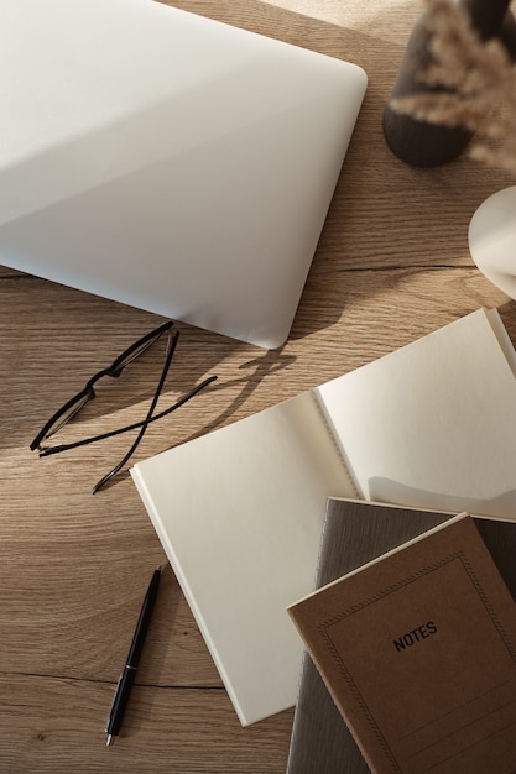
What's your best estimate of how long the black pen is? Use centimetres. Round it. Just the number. 14
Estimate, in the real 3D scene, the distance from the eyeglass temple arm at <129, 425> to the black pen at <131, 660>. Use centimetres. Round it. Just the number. 17
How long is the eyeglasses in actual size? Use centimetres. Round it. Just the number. 14
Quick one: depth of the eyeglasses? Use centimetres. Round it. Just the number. 83
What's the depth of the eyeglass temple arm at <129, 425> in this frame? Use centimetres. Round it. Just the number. 84
